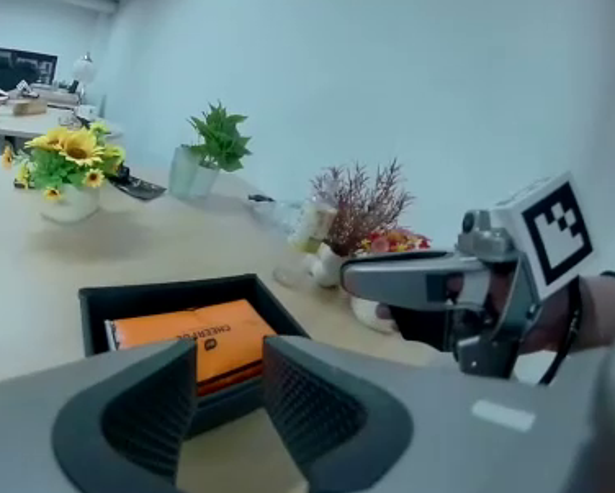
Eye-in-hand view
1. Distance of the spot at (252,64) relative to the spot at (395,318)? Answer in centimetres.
135 cm
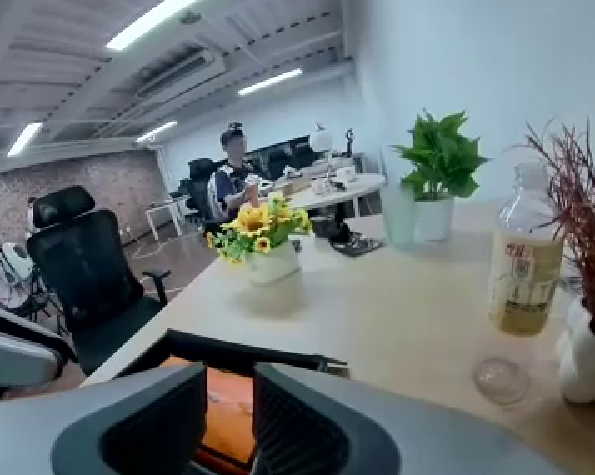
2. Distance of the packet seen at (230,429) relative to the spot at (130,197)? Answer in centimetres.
576 cm
